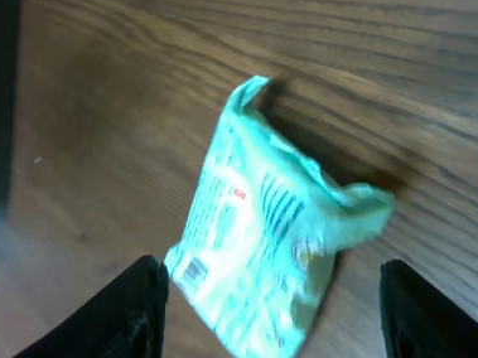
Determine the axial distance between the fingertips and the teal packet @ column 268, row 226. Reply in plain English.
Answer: The approach-axis offset between the TCP and the teal packet @ column 268, row 226 is 46 mm.
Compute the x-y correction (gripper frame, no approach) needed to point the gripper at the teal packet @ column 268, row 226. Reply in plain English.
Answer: To line the gripper up with the teal packet @ column 268, row 226 in its own frame, it should move 5 mm to the left and 21 mm down.
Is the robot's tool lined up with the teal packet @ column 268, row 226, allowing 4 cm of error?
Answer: Yes.
